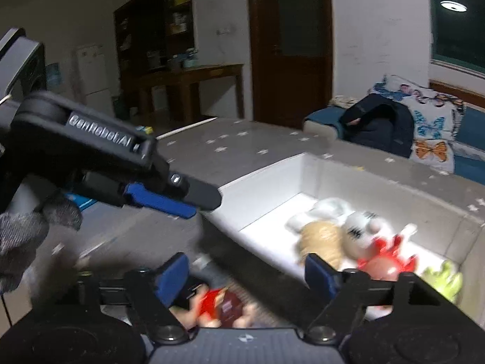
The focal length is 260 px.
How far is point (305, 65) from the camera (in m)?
2.095
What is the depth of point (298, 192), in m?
0.406
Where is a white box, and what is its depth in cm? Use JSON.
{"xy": [267, 176], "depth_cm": 33.9}
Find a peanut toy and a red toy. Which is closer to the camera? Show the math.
Peanut toy: at (321, 237), depth ≈ 27.2 cm
Red toy: at (220, 305), depth ≈ 18.8 cm
Depths: 18.8 < 27.2
Answer: red toy
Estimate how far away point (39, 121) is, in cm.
9.2
